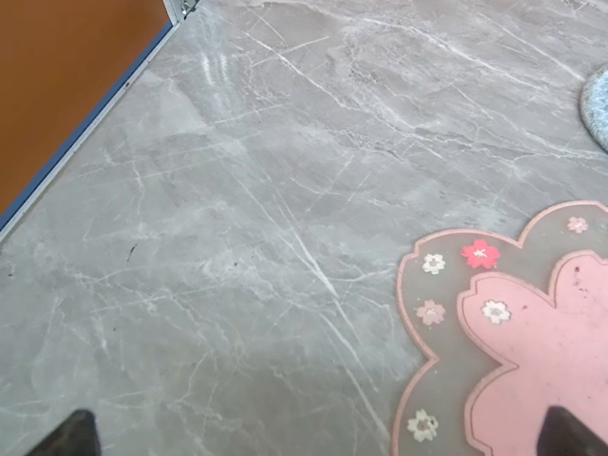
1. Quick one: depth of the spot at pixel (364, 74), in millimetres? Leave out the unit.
300
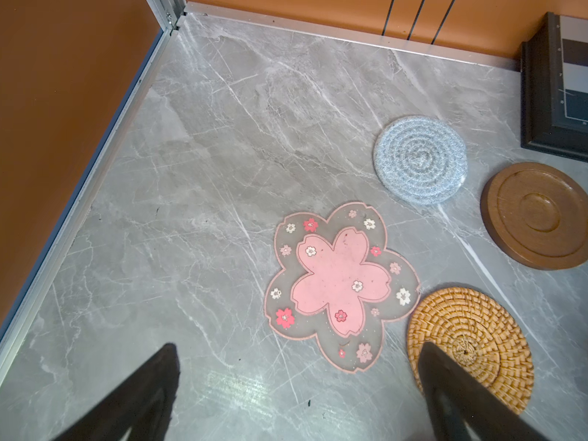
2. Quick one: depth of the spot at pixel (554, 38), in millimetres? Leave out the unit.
279
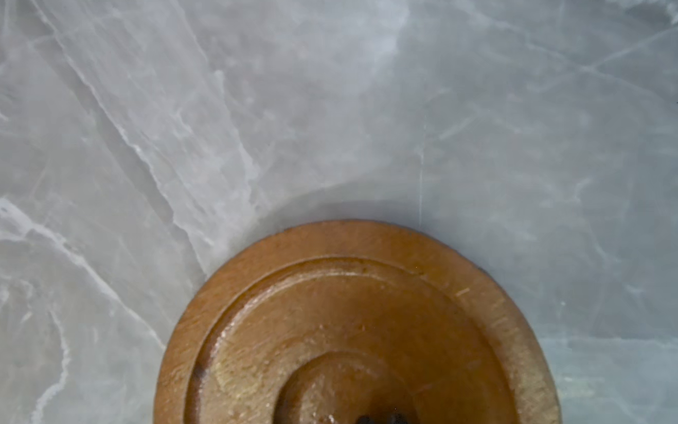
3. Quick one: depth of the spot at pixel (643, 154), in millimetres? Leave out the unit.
85
